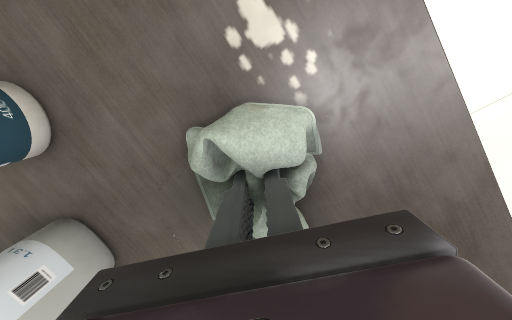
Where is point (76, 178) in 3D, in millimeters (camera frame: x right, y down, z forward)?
(-186, 19, 222)

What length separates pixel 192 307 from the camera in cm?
5.3

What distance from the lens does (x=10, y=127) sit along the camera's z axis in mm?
172

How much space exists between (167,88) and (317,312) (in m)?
0.184

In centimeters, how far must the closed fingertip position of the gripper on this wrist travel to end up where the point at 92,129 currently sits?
16.3

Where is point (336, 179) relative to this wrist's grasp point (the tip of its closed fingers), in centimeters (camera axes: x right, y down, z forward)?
(6.8, 0.0, 0.1)

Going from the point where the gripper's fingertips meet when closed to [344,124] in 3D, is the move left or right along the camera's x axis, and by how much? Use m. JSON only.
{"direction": "right", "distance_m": 0.068}

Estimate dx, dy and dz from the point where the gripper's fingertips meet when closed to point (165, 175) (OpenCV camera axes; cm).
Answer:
(-9.0, -0.2, 2.2)

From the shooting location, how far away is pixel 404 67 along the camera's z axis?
15.2 cm

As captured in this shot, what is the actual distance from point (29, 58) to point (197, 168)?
0.181 meters

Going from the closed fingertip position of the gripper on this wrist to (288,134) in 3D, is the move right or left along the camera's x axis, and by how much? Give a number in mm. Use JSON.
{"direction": "right", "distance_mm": 20}

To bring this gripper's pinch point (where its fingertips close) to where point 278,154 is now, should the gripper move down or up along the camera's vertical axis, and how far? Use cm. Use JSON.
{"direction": "up", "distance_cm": 2.0}

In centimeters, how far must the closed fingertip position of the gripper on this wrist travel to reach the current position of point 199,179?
5.6

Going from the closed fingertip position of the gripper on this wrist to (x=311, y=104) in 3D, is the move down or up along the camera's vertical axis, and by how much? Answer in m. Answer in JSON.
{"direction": "up", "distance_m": 0.060}

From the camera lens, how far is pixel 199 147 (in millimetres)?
149

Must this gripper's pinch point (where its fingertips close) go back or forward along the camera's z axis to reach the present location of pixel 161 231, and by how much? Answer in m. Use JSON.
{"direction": "forward", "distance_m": 0.046}

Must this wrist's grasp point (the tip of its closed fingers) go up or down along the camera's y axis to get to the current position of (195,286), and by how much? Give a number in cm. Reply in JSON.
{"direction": "down", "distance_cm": 1.9}

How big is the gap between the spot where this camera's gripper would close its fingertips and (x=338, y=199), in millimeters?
75

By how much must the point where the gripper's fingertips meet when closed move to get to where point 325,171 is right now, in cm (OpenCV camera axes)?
(5.8, -0.7, 0.0)
